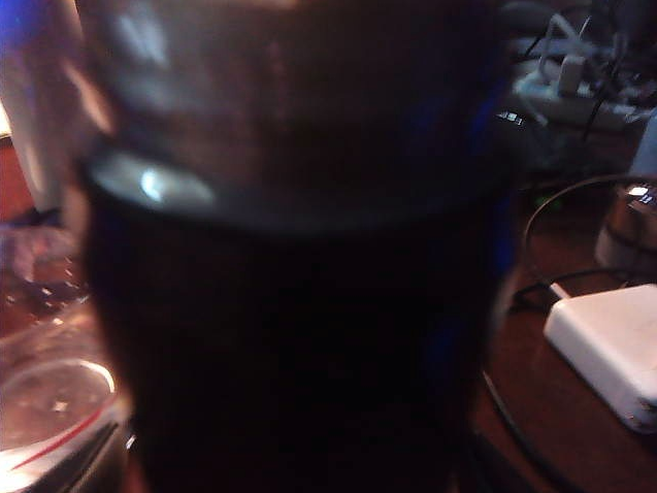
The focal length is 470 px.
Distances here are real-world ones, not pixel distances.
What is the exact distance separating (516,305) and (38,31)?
373mm

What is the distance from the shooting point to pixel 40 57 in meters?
0.327

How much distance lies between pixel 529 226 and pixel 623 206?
0.085 metres

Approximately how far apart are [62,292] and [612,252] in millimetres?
383

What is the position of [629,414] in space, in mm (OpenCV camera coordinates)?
(149, 83, 230)

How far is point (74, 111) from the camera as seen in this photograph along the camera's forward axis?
14.22 inches

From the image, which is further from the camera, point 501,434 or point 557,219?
point 557,219

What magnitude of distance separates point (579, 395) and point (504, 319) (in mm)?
66

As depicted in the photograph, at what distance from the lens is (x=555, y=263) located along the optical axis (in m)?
0.362

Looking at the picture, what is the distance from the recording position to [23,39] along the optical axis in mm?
318

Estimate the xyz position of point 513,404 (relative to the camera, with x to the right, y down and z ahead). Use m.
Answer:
(0.096, 0.083, 0.245)

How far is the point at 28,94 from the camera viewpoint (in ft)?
1.108

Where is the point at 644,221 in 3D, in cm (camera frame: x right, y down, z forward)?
(21.4, -1.7, 31.8)

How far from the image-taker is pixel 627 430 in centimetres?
23.3

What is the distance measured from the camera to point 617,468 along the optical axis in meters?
0.215

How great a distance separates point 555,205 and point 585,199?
0.031 meters

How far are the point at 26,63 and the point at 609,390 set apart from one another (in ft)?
1.362

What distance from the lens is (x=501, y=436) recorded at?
0.230 meters

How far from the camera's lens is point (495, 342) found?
0.286m

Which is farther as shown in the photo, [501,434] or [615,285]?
[615,285]
